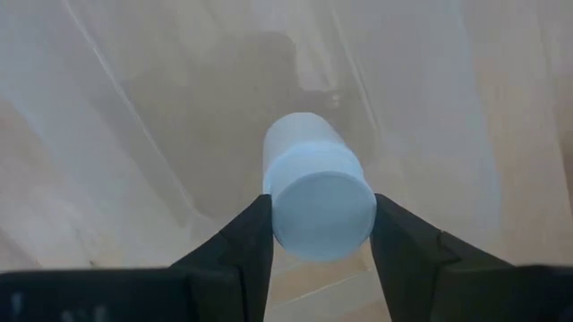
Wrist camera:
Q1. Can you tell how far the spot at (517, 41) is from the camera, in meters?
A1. About 0.165 m.

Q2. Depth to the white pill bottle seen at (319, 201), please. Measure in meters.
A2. Roughly 0.096 m from the viewpoint.

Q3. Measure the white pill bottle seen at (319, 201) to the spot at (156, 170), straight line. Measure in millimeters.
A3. I get 124 mm.

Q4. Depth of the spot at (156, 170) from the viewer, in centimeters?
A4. 17.9 cm.

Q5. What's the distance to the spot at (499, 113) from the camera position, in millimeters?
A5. About 178 mm from the camera.

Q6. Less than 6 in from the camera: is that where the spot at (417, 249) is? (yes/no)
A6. yes

